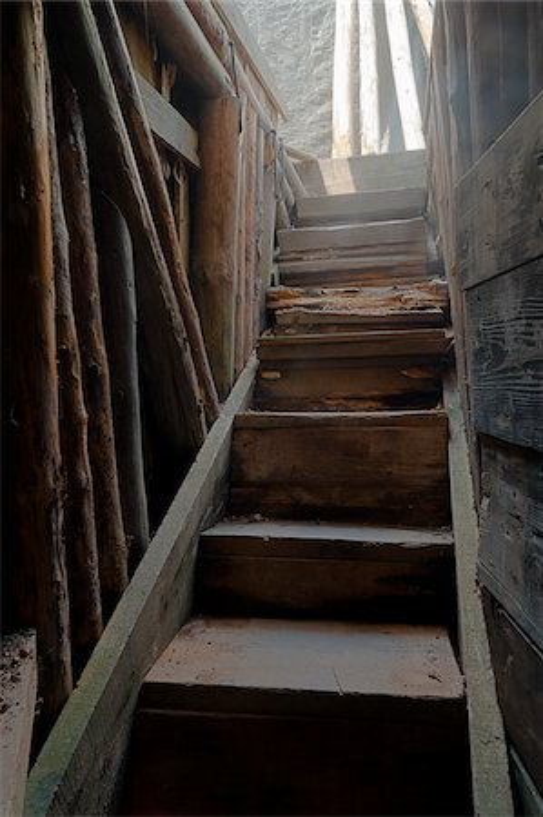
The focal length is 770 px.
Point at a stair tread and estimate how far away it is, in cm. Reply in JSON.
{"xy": [313, 658], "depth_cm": 192.5}
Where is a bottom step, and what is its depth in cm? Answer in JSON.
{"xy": [300, 721], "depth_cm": 177.1}
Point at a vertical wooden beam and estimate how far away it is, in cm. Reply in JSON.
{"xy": [218, 235], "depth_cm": 283.4}
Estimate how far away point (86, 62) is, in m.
1.853
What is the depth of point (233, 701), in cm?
180.0
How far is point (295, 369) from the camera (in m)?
3.173
